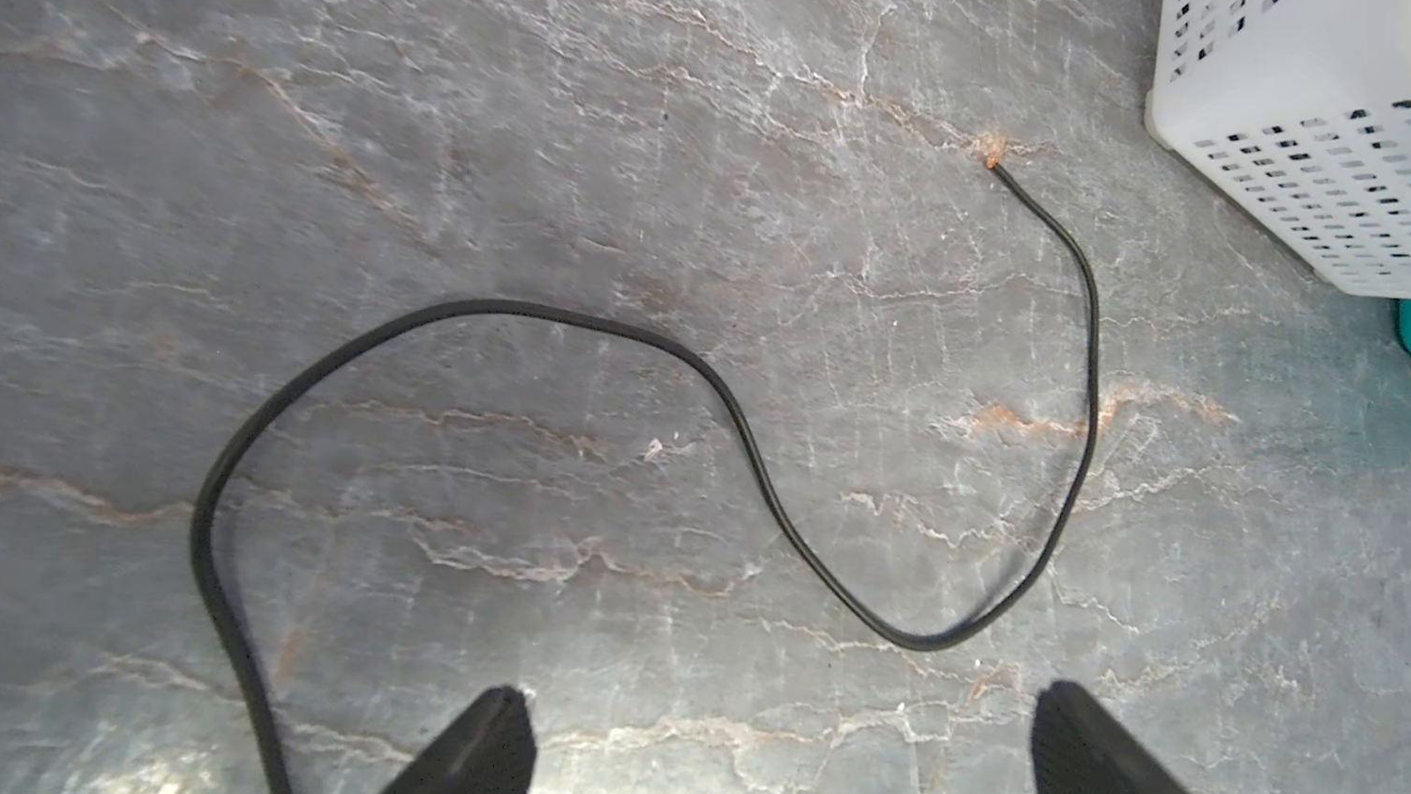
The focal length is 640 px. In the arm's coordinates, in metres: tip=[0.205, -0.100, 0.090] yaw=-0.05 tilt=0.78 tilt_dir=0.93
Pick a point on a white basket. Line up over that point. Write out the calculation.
White basket: pixel (1364, 116)
Spot straight below the gripper: (610, 621)
Gap right in the picture ≈ 0.242 m
Gap up in the picture ≈ 0.153 m
Picture right, in the arm's axes = (cos(yaw), sin(yaw)) = (cos(-0.05), sin(-0.05)) = (0.999, -0.050)
Picture up, in the arm's axes = (-sin(yaw), cos(yaw)) = (0.050, 0.999)
Move = gap right * picture right + gap up * picture up = 0.242 * (0.999, -0.050) + 0.153 * (0.050, 0.999) = (0.249, 0.141) m
Target = tip + move = (0.205, -0.100) + (0.249, 0.141) = (0.454, 0.041) m
Distance to move = sqrt(0.249^2 + 0.141^2) = 0.286 m
Already lined up (within 0.02 m)? 0.286 >= 0.02, so no
